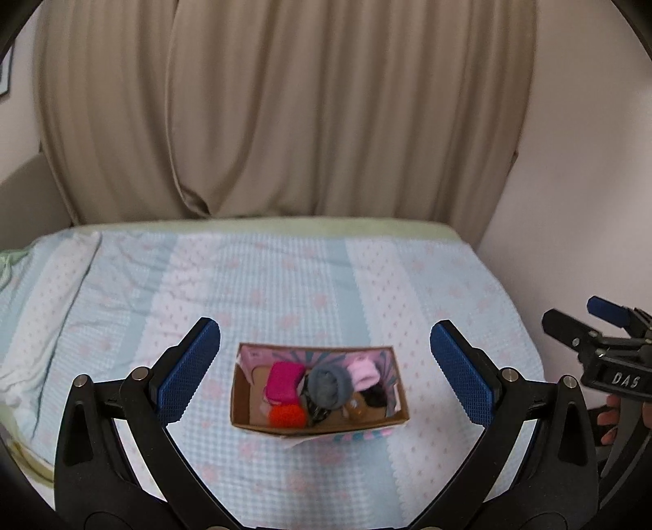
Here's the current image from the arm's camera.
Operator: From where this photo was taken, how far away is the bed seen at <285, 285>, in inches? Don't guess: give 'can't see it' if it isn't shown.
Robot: 28.1 in
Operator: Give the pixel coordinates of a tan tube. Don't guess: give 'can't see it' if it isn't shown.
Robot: can't see it
